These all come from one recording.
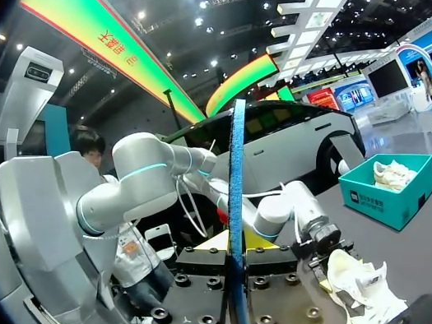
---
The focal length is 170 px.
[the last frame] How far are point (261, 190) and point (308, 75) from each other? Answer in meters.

7.40 m

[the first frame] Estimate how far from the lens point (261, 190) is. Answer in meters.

2.53 m

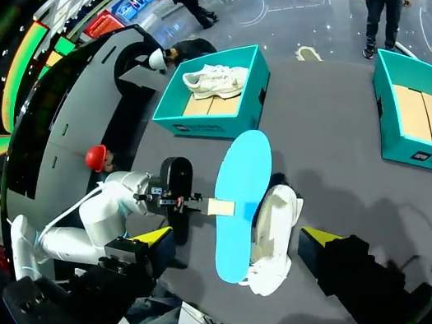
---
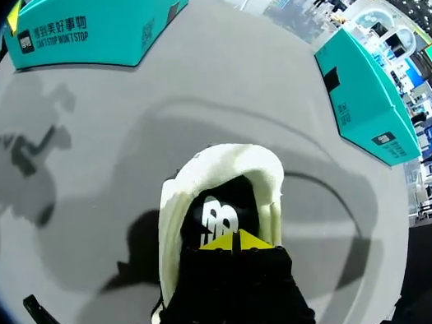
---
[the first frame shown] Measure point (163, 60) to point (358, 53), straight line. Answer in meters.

9.58 m

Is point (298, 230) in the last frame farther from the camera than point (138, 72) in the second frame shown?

no

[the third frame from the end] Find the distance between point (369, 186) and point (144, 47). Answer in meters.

5.67 m

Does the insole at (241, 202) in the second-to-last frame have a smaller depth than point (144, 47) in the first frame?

yes

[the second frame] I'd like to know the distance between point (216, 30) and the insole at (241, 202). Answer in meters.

3.30 m

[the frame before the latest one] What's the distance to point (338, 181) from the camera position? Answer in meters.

0.37 m

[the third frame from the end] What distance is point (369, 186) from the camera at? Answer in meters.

0.41 m

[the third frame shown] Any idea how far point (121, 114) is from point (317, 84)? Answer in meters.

0.40 m

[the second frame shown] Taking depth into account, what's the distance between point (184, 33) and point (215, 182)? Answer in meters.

4.10 m

